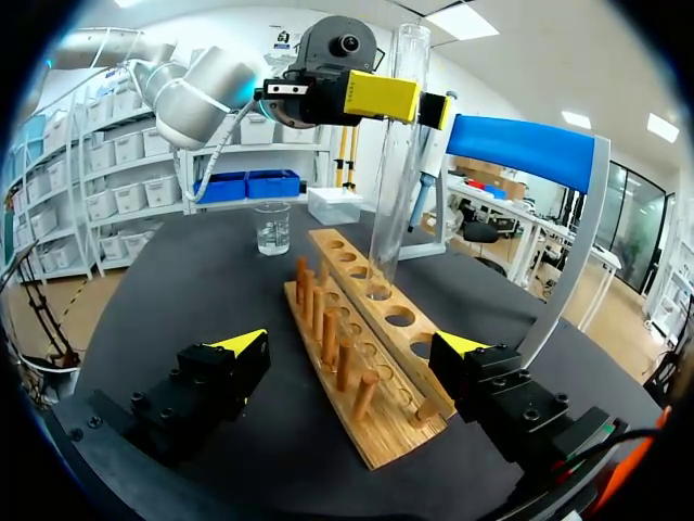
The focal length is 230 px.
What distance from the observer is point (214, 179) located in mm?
1723

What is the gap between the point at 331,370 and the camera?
181mm

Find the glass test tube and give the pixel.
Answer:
(393, 163)

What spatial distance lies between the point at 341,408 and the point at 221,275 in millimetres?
270

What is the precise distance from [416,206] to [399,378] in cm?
23.1

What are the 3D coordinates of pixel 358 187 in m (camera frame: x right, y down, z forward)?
(0.077, -0.756, 2.544)

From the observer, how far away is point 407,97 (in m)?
0.09

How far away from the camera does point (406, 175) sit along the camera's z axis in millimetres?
125

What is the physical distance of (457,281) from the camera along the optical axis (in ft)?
1.17

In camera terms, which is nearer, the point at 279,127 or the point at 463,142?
the point at 463,142

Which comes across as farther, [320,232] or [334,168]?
[334,168]

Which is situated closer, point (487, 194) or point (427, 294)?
point (427, 294)

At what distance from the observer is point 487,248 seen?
8.796 feet

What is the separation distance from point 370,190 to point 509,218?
2.28 m

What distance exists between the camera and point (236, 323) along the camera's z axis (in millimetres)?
232

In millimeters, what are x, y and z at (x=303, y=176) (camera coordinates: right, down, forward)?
(-504, -801, 2252)

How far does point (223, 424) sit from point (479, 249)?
280.7 centimetres

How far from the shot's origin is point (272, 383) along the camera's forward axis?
6.80 inches
